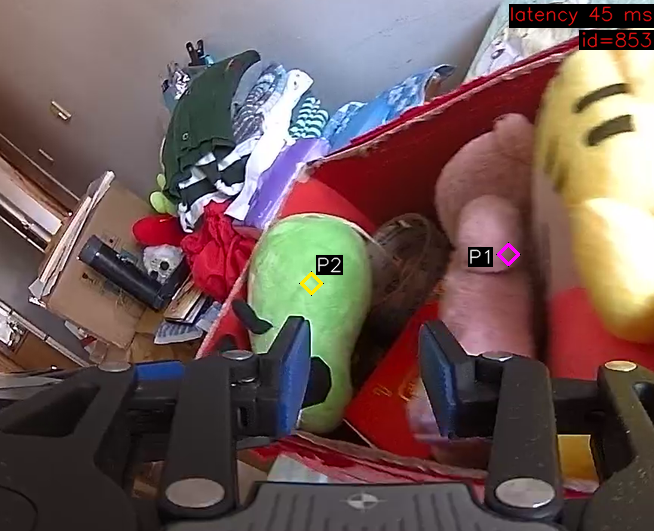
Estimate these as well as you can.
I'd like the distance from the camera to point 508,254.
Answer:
7.9 in
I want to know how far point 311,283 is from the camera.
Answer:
12.5 in
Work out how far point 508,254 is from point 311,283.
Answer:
5.5 in
